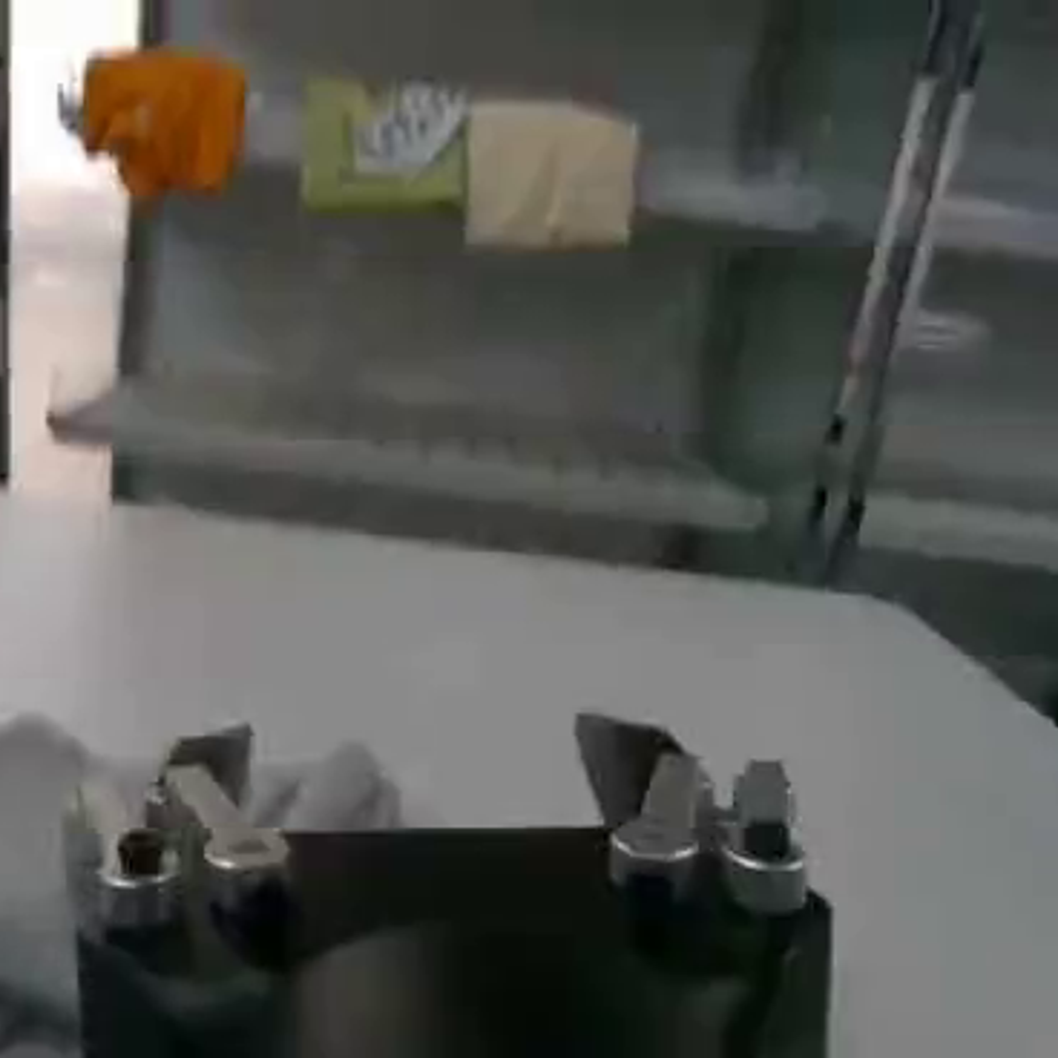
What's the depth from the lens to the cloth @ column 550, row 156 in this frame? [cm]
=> That's 107.8 cm.
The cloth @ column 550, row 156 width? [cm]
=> Approximately 18.7 cm.
